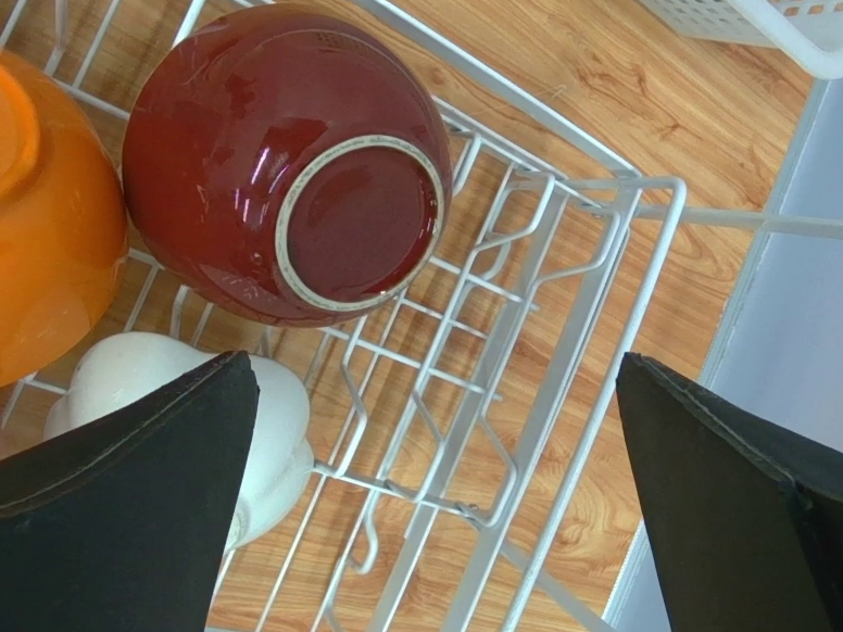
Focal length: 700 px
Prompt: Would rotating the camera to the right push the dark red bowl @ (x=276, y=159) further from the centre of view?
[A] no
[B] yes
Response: B

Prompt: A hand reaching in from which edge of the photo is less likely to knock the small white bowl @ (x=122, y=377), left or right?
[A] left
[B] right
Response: B

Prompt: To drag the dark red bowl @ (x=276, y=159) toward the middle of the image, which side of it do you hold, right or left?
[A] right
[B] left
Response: A

